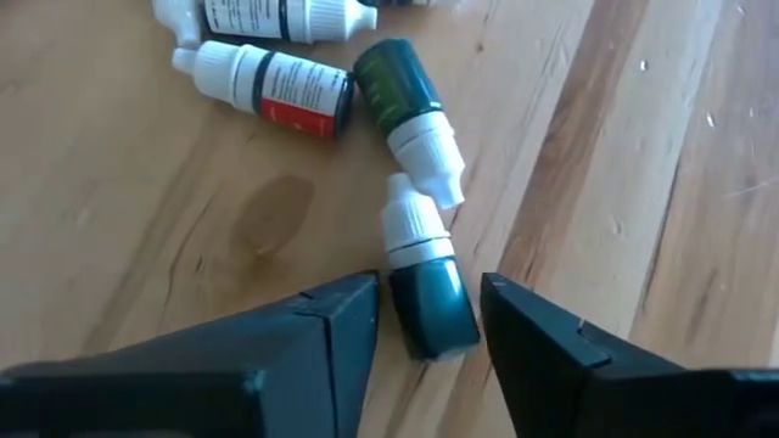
Which way and how far, horizontally and vertically, to line the fingers up with the dark green bottle located at [429, 286]? Reply in plain English.
Shift it 0.1 in left and 0.3 in up.
